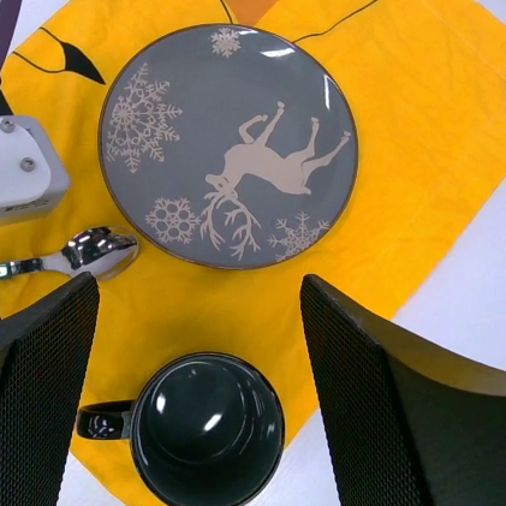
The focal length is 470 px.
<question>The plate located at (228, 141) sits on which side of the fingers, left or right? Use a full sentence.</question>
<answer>Relative to the gripper, the plate located at (228, 141) is on the right.</answer>
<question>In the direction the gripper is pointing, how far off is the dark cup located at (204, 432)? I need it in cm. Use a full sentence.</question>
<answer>Counting only the direction the gripper points, the dark cup located at (204, 432) is ahead of the jaw tips by 2.3 cm.</answer>
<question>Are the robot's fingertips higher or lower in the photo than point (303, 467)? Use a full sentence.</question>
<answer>The robot's fingertips are higher in the photo.</answer>
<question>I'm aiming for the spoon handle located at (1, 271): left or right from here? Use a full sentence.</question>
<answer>Relative to the end effector, the spoon handle located at (1, 271) falls on the left.</answer>
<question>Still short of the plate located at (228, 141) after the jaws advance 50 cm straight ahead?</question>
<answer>no</answer>
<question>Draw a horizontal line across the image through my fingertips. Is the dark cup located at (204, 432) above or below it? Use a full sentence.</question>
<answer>In the image, the dark cup located at (204, 432) is below the fingertips.</answer>
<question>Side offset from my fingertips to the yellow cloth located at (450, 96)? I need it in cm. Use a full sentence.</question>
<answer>The TCP must translate sideways to align with the yellow cloth located at (450, 96), by 23.0 cm to the right.</answer>
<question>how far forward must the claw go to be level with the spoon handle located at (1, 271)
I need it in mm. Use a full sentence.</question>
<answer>The gripper's remaining advance to be level with the spoon handle located at (1, 271) is 118 mm.</answer>
